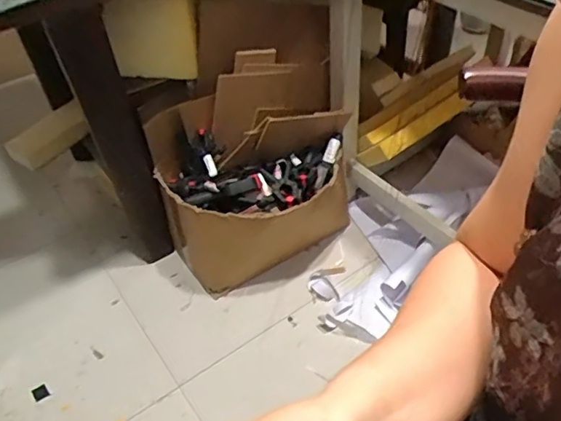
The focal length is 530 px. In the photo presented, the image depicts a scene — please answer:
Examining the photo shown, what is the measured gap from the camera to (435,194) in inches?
54.55

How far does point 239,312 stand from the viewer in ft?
4.188

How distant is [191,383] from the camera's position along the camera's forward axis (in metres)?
1.147

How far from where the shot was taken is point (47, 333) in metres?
1.260

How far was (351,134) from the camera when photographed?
1297mm

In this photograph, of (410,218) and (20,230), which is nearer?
(410,218)

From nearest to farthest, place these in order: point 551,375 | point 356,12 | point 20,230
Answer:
point 551,375 < point 356,12 < point 20,230

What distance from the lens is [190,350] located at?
1.208m

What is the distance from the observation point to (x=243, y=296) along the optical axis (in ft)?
4.289

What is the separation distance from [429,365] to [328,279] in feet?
3.322

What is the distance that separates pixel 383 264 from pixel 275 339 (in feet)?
1.063

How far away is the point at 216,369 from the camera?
1.168 m

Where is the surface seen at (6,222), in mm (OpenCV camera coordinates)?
(-777, 34, 1543)

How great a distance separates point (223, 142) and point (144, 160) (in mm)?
230

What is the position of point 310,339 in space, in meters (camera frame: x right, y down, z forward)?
(0.067, 0.290, 1.193)

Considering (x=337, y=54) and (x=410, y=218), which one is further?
(x=410, y=218)

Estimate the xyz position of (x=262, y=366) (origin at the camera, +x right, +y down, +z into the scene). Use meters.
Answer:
(-0.040, 0.342, 1.169)

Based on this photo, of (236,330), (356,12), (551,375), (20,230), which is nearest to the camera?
(551,375)

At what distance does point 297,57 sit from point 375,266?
1.749ft

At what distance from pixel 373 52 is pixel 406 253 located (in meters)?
0.524

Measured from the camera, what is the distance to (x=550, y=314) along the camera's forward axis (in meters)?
0.245

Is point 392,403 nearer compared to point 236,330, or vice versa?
point 392,403

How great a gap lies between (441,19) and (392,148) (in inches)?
20.86
